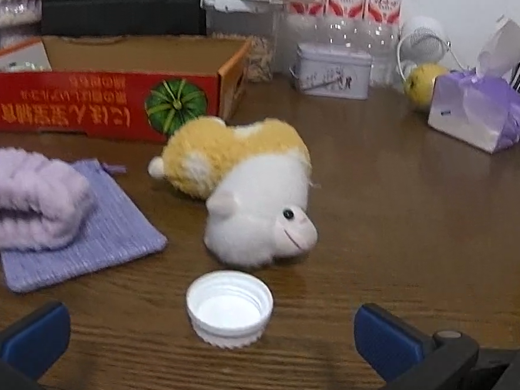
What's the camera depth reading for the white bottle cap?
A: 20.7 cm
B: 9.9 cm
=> A
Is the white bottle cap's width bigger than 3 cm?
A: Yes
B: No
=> A
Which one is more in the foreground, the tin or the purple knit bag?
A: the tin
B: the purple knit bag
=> B
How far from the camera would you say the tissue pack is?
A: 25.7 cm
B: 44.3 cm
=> B
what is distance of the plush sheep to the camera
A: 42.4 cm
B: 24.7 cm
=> B
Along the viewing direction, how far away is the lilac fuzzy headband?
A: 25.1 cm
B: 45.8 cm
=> A
